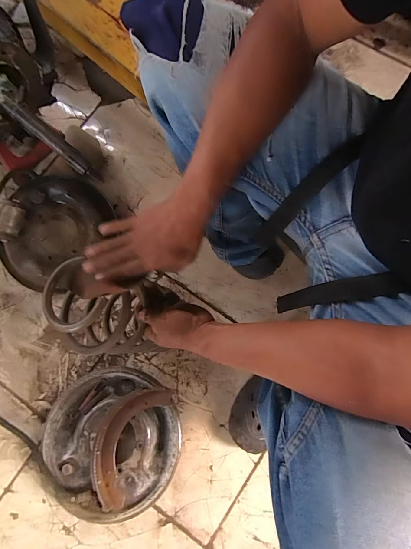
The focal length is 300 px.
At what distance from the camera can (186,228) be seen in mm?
360

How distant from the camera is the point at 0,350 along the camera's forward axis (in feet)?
2.218

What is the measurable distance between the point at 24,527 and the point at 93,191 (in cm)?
72.5

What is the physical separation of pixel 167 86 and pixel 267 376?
35.9 cm

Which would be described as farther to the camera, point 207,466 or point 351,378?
point 207,466

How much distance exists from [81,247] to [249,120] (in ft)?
1.681

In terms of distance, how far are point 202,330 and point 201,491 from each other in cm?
44.1

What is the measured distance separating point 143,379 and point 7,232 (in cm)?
42.5

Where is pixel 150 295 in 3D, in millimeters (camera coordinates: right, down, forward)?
(-86, 32, 467)

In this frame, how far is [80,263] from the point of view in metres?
0.414

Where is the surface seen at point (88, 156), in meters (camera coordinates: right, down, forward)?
(-0.289, -0.291, 0.731)

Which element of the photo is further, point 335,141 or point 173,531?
point 173,531

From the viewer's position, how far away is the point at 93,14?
0.616m

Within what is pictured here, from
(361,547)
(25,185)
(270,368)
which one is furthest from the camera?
(25,185)

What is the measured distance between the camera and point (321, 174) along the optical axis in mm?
352

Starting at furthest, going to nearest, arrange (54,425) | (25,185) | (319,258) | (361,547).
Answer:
(25,185)
(54,425)
(319,258)
(361,547)

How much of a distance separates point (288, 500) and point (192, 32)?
479 mm

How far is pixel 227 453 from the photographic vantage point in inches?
24.82

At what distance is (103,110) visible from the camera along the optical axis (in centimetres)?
77.2

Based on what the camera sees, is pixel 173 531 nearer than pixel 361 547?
No

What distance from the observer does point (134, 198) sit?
2.401 ft

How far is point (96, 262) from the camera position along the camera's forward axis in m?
0.396

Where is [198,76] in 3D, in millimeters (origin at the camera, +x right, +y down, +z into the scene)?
(-8, -228, 337)
